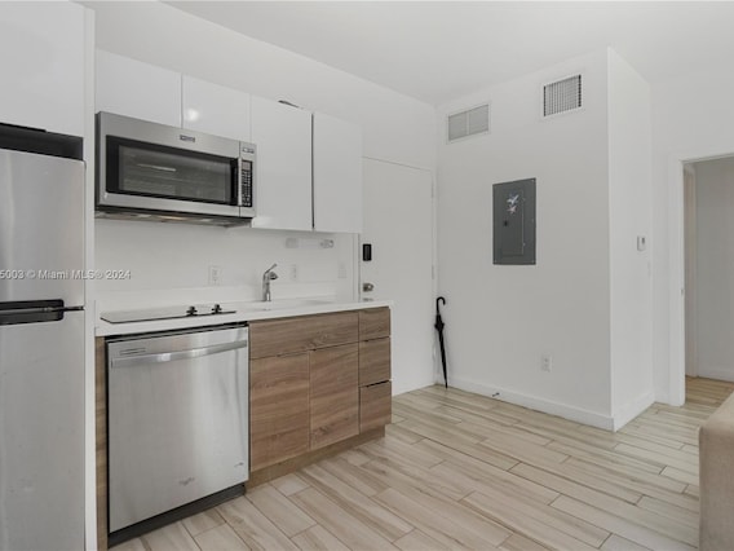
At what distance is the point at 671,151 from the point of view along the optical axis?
3.63m

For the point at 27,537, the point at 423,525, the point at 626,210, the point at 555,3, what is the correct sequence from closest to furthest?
the point at 27,537, the point at 423,525, the point at 555,3, the point at 626,210

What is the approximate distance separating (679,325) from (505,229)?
64.5 inches

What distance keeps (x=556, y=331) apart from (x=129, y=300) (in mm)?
2958

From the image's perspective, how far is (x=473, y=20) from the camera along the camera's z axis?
280cm

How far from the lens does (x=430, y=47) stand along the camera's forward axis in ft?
10.4

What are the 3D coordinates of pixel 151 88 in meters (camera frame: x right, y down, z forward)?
(-1.09, -0.94, 2.29)

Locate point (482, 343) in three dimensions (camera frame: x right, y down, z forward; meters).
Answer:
(1.04, 0.61, 3.98)

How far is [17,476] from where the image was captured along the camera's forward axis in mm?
1658

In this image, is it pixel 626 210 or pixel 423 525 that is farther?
pixel 626 210

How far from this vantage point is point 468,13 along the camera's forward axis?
2.73m

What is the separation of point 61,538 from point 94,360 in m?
0.68

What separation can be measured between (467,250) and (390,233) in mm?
734

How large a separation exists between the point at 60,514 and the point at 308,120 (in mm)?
2388

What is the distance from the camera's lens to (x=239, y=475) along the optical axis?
230cm

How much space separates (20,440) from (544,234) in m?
3.39

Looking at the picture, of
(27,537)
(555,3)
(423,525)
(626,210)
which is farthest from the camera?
(626,210)

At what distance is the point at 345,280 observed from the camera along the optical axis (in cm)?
361

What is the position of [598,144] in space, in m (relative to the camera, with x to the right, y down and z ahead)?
(1.66, -0.94, 3.16)

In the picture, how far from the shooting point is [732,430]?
1.64 metres

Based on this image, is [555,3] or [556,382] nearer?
[555,3]

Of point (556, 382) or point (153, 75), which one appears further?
point (556, 382)

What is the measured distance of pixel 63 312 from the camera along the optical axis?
5.69 ft
